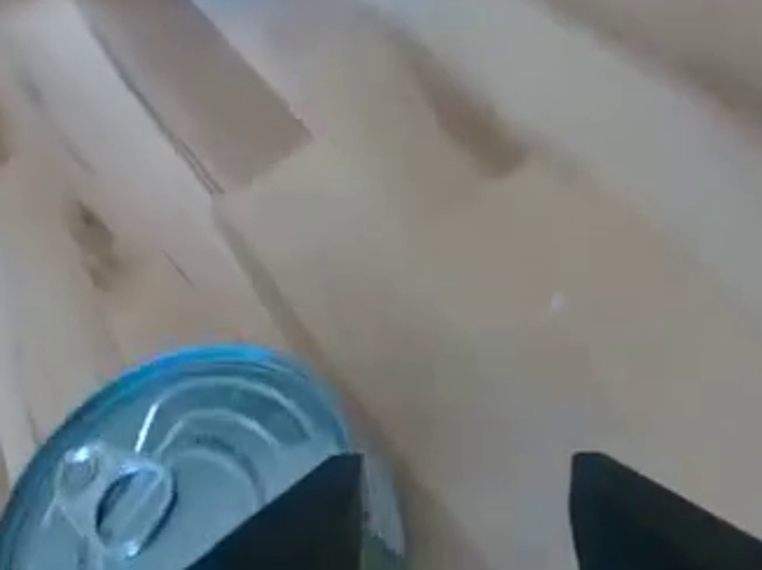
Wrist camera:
side shift to align with the silver-lidded tin located at (211, 426)	Left: 5.2 centimeters.
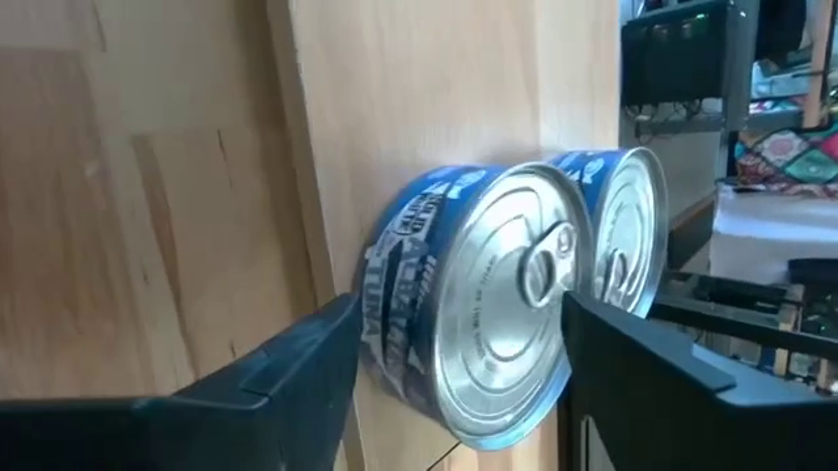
side shift to align with the tuna tin located at (478, 254)	Right: 0.3 centimeters.
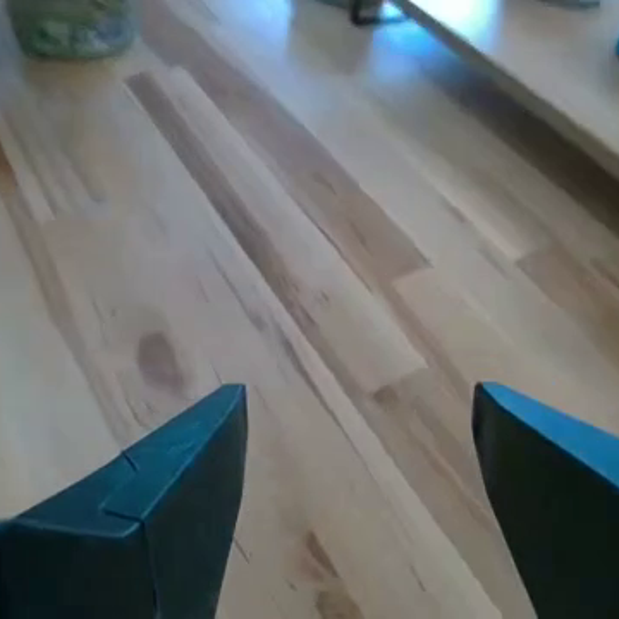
side shift to align with the green-labelled round tuna tin located at (66, 28)	Left: 17.5 centimeters.
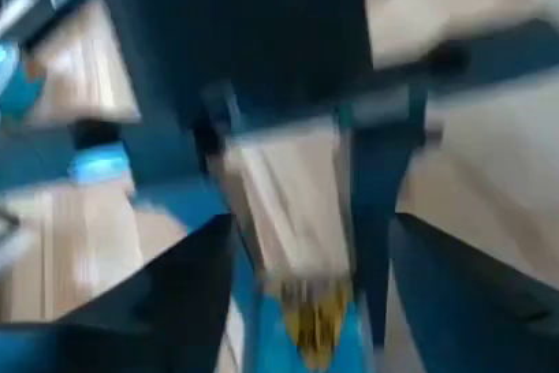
side shift to align with the blue-and-yellow labelled tuna tin located at (8, 86)	Left: 27.8 centimeters.
